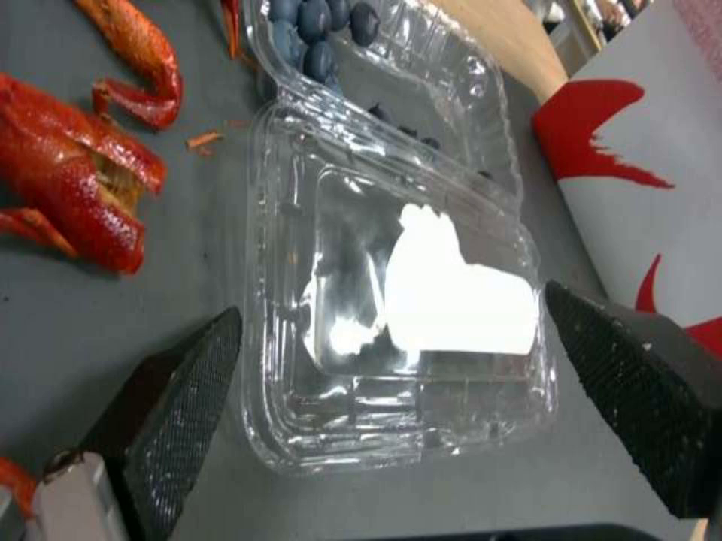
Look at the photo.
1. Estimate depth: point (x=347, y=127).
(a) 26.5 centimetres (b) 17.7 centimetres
b
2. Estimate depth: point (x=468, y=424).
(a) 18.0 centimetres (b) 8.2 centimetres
a
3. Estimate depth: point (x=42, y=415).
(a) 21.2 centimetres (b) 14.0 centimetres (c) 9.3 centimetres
c
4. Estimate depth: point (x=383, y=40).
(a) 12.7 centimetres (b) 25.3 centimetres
b
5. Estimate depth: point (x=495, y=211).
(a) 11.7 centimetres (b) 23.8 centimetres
b
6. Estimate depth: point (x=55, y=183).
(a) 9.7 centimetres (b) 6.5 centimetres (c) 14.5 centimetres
a
